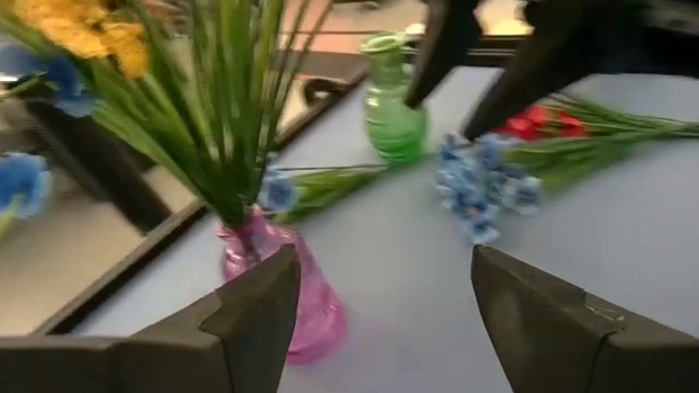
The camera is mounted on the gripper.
### So how much further back is the spot at (68, 282) than the spot at (668, 253), then? Tell me briefly.
Looks like 1.552 meters.

### What's the distance to the spot at (78, 45) from the camera position? Tell me briefly.
Looks like 0.123 meters.

### What's nearer the camera in this picture, the spot at (256, 133) or the spot at (306, 344)? Tell me briefly.
Should be the spot at (256, 133).

